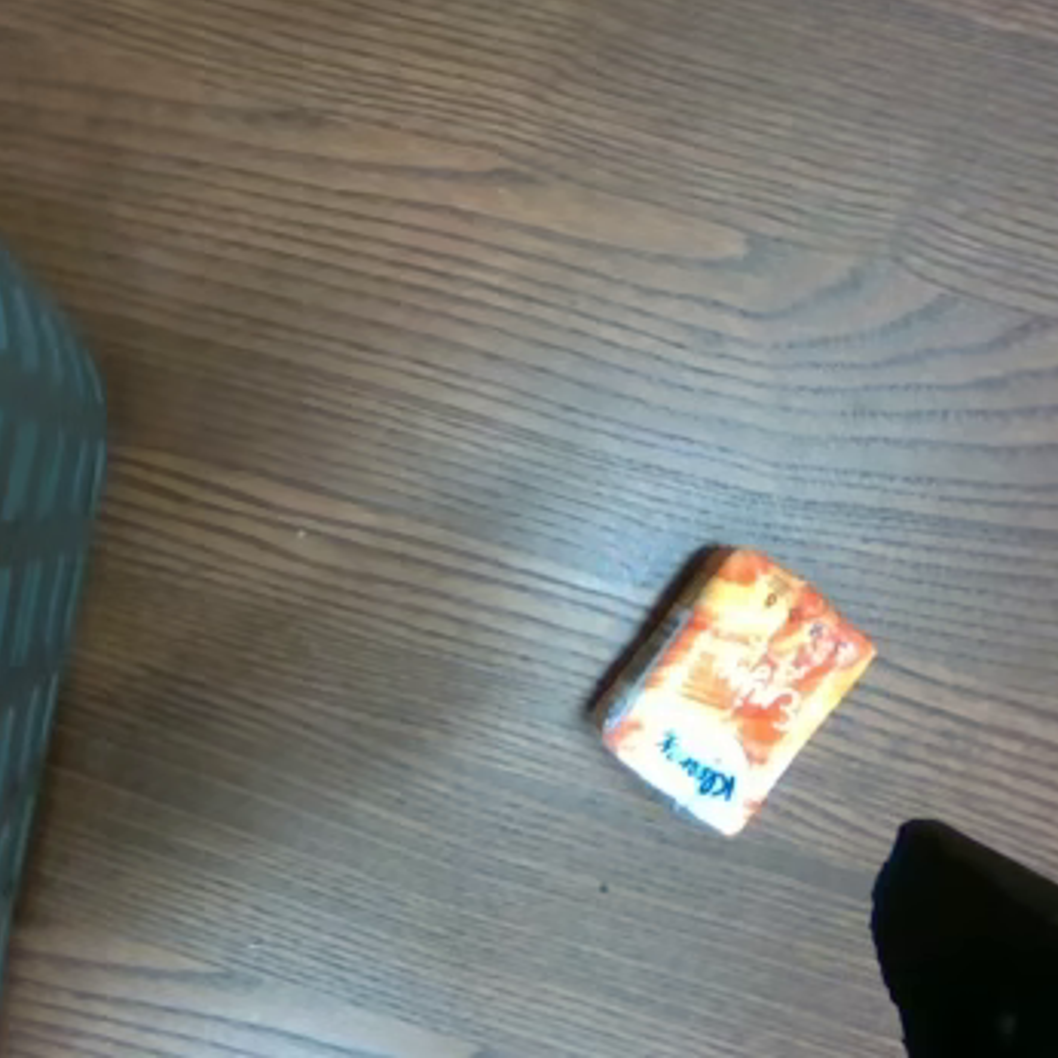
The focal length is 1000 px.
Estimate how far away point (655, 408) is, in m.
0.330
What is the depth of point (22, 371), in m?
0.223
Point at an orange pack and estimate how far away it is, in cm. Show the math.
Pixel: (750, 658)
Edges: (656, 785), (806, 584)
Span in pixels = sqrt((806 - 656)^2 + (785 - 584)^2) = 251 px
Physical span ≈ 7.7 cm
Distance = focal length * physical span / span in pixels = 1000 * 7.7 / 251 = 30.7 cm
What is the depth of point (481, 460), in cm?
33.2
